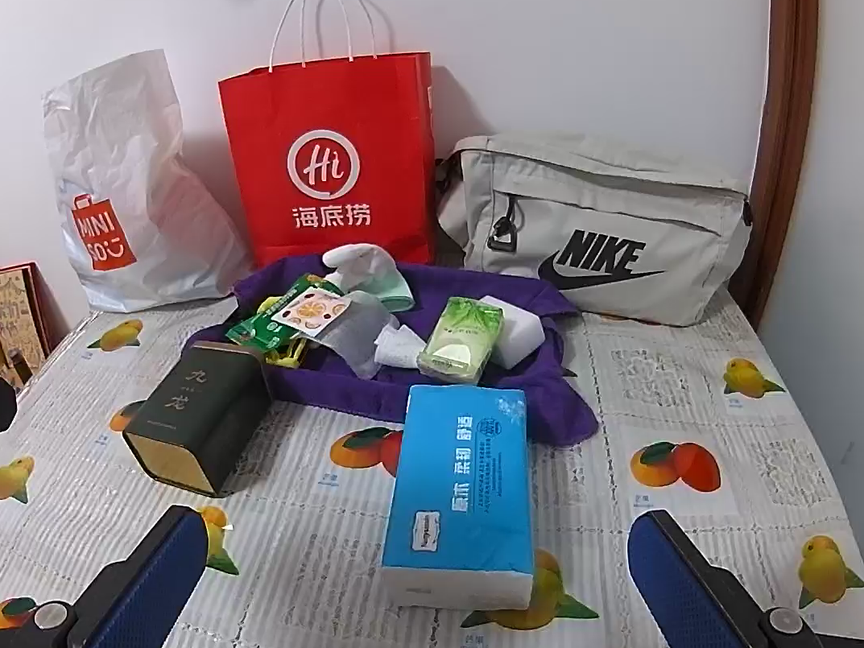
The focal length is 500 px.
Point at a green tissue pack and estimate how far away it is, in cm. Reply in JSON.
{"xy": [461, 340], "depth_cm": 40.9}
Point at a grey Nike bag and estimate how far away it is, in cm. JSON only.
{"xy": [602, 224], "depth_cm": 48.4}
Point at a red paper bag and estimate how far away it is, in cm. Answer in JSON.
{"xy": [328, 159], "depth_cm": 51.6}
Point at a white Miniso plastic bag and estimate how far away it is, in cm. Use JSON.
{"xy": [127, 200], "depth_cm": 46.4}
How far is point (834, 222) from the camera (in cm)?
45.1
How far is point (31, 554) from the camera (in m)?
0.31
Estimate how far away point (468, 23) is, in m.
0.51
